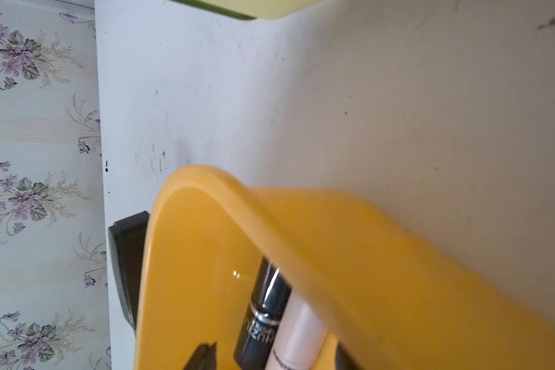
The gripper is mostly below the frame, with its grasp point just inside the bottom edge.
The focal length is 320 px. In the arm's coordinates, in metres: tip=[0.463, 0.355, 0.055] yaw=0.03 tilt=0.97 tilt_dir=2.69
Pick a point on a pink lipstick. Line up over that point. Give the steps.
Pink lipstick: pixel (292, 355)
Where the gripper would land: (365, 316)
Error right in the image ≈ -0.022 m
Error up in the image ≈ -0.019 m
Image right, in the arm's axes = (cos(yaw), sin(yaw)) = (cos(0.03), sin(0.03)) = (1.000, 0.030)
Image up, in the arm's axes = (-sin(yaw), cos(yaw)) = (-0.030, 1.000)
Move = error right × image right + error up × image up = -0.022 × (1.000, 0.030) + (-0.019) × (-0.030, 1.000) = (-0.021, -0.020) m
Target = tip + move = (0.463, 0.355) + (-0.021, -0.020) = (0.442, 0.335) m
Length of the move = √((-0.021)² + (-0.020)²) = 0.029 m
Lined up to begin with (within 0.02 m)? 0.029 ≥ 0.02, so no
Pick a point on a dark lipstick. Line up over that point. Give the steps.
Dark lipstick: pixel (261, 320)
Where the gripper would land: (365, 316)
Error right in the image ≈ -0.038 m
Error up in the image ≈ -0.011 m
Image right, in the arm's axes = (cos(yaw), sin(yaw)) = (cos(0.03), sin(0.03)) = (1.000, 0.030)
Image up, in the arm's axes = (-sin(yaw), cos(yaw)) = (-0.030, 1.000)
Move = error right × image right + error up × image up = -0.038 × (1.000, 0.030) + (-0.011) × (-0.030, 1.000) = (-0.038, -0.012) m
Target = tip + move = (0.463, 0.355) + (-0.038, -0.012) = (0.425, 0.343) m
Length of the move = √((-0.038)² + (-0.012)²) = 0.040 m
Lined up to begin with (within 0.02 m)? 0.040 ≥ 0.02, so no
